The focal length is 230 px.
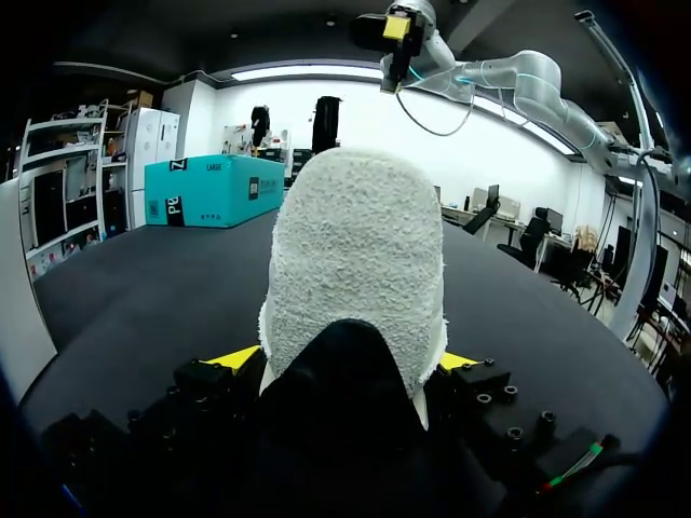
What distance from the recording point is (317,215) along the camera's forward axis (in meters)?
0.07

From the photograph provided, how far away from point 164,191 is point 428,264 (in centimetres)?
57.6

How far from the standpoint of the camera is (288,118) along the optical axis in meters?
2.85

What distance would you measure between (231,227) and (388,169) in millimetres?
445

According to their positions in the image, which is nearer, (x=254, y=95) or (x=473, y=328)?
(x=473, y=328)

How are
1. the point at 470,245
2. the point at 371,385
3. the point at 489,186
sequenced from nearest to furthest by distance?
the point at 371,385 → the point at 470,245 → the point at 489,186

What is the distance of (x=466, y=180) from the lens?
3.00m

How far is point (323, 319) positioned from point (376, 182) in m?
0.05

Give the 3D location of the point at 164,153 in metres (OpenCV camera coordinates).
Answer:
(-2.447, -1.524, 2.127)

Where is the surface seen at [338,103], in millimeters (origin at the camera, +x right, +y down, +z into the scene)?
(-50, -1738, 2004)

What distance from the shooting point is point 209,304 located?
18.0 centimetres

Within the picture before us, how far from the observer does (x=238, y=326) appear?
0.527ft

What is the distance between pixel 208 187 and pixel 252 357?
43.8 cm

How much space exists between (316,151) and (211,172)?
2.09 meters

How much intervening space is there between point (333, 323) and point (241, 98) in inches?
164.20

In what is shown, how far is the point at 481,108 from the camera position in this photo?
8.112 feet

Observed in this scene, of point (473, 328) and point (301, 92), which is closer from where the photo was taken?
point (473, 328)

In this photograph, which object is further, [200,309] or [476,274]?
[476,274]

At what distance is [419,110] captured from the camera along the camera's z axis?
8.915ft

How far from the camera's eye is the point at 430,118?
2.74 metres

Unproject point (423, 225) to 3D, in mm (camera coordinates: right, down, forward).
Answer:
(27, -13, 72)

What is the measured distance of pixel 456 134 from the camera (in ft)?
9.13

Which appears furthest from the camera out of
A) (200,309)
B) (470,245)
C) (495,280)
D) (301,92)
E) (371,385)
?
(301,92)
